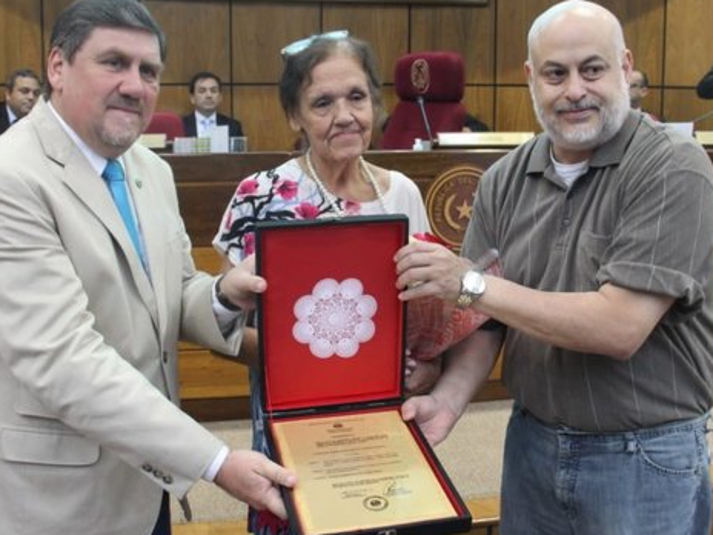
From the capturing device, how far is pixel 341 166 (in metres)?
1.60

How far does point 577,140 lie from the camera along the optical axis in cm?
130

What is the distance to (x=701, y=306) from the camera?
1.29m

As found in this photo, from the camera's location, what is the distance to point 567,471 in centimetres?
137

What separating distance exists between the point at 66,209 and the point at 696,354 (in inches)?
39.2

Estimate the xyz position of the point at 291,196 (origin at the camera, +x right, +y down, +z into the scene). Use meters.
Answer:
(-0.12, -0.14, 1.56)

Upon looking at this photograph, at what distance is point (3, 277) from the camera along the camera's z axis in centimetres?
113

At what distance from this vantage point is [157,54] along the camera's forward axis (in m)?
1.28

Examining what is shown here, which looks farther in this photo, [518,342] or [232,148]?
[232,148]

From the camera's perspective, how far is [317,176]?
159cm

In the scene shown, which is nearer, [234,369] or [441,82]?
[234,369]

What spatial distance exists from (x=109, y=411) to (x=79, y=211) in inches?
11.7

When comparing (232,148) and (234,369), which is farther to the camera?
(232,148)

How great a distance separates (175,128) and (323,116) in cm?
338

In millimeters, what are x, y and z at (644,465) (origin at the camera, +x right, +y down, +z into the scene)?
(451, 309, 1312)

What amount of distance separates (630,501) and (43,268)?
96 cm

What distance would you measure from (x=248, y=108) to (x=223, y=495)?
4.18 meters

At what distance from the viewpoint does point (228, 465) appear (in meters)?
1.18

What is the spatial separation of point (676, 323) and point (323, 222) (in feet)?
1.88

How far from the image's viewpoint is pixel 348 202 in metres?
1.59

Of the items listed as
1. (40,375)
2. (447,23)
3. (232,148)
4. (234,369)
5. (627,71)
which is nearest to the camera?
(40,375)

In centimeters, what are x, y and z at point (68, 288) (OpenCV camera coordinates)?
(-40, 3, 114)

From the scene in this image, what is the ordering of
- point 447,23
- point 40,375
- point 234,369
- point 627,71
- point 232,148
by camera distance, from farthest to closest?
point 447,23, point 232,148, point 234,369, point 627,71, point 40,375
